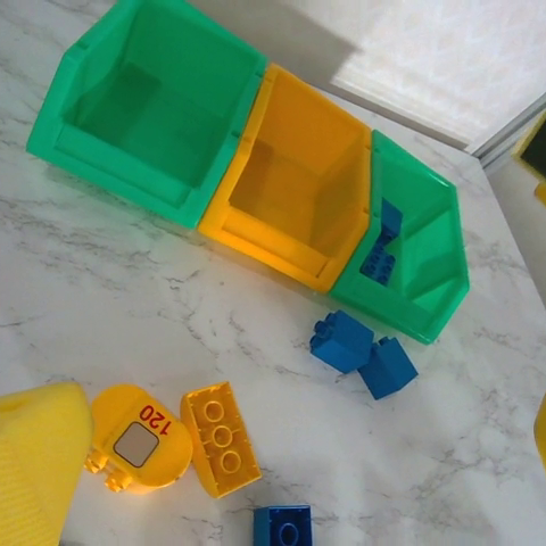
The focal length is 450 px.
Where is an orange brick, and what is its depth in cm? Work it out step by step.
Pixel: (220, 440)
Edge pixels: (200, 389), (235, 489)
Size in the image = √((235 − 200)² + (489 − 389)²) = 106 px
Physical size ≈ 6.4 cm
Depth = focal length × physical size / size in the image = 450 × 6.4 / 106 = 27.2 cm
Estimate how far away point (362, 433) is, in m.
0.362
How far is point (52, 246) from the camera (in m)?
0.295
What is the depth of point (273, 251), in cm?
35.4
